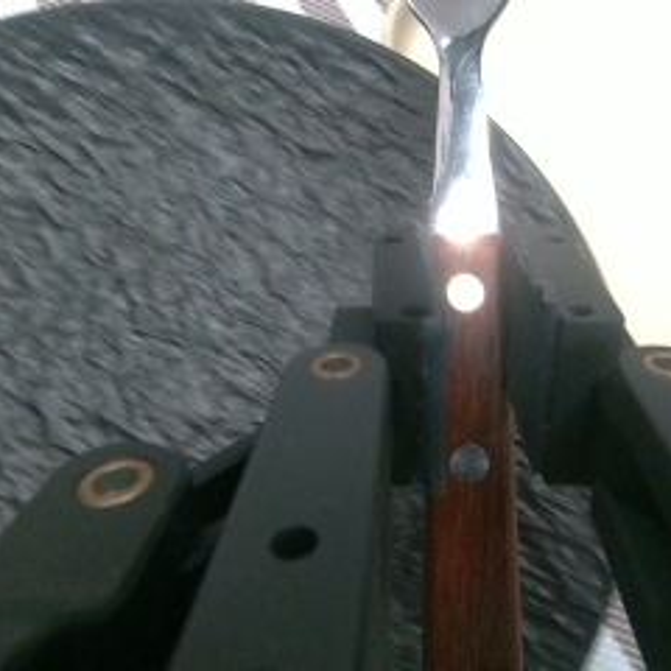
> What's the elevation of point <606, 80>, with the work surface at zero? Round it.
0 centimetres.
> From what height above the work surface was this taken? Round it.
16 centimetres.
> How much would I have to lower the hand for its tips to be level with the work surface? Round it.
5 centimetres.
